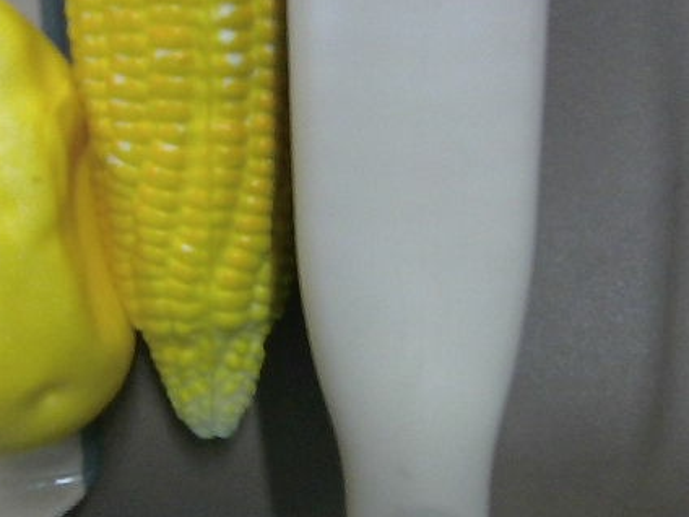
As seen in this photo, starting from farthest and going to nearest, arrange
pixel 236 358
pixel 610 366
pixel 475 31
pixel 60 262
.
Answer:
1. pixel 610 366
2. pixel 236 358
3. pixel 60 262
4. pixel 475 31

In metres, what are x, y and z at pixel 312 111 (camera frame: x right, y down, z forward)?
(-0.004, -0.021, 0.105)

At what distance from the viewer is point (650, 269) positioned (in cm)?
18.2

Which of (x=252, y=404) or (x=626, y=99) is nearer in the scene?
(x=626, y=99)

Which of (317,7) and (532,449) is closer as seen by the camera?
(317,7)

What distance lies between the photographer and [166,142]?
5.48 inches

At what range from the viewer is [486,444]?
0.11 m

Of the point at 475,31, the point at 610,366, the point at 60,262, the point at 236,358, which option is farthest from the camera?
the point at 610,366

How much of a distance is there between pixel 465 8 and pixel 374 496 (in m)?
0.07

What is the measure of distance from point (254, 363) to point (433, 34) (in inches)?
3.50

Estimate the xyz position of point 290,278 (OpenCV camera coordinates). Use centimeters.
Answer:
(-1.1, 0.4, 15.7)

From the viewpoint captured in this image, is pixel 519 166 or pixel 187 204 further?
pixel 187 204

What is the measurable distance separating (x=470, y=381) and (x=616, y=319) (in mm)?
90

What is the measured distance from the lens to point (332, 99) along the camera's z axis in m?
0.10

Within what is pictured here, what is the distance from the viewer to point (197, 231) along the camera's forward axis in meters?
0.14

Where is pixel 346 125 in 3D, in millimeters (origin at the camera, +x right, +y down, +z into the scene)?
(0, -18, 103)

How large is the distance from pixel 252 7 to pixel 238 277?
0.05 metres

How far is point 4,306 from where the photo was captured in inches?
5.29

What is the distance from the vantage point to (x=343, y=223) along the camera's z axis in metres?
0.11

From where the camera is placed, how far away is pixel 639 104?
0.17 m

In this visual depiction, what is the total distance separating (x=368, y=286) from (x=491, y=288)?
1.8 centimetres

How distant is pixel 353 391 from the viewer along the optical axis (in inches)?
4.41

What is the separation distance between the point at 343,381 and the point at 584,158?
0.09m
